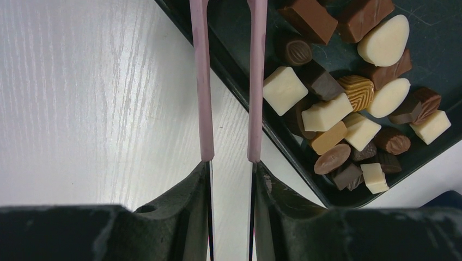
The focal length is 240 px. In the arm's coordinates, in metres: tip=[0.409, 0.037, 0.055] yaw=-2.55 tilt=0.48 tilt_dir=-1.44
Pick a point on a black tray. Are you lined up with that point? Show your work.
Black tray: pixel (433, 16)
Spot straight below the gripper: (219, 131)
Error right in the picture ≈ 0.173 m
Error up in the picture ≈ 0.081 m
Picture right, in the arm's axes = (cos(yaw), sin(yaw)) = (cos(-2.55), sin(-2.55)) = (-0.830, -0.558)
Picture up, in the arm's axes = (-sin(yaw), cos(yaw)) = (0.558, -0.830)
Move = error right × picture right + error up × picture up = 0.173 × (-0.830, -0.558) + 0.081 × (0.558, -0.830) = (-0.098, -0.164) m
New position = tip + move = (0.409, 0.037) + (-0.098, -0.164) = (0.311, -0.127) m
Distance to move = √((-0.098)² + (-0.164)²) = 0.191 m
Lined up (within 0.02 m)? 0.191 ≥ 0.02, so no
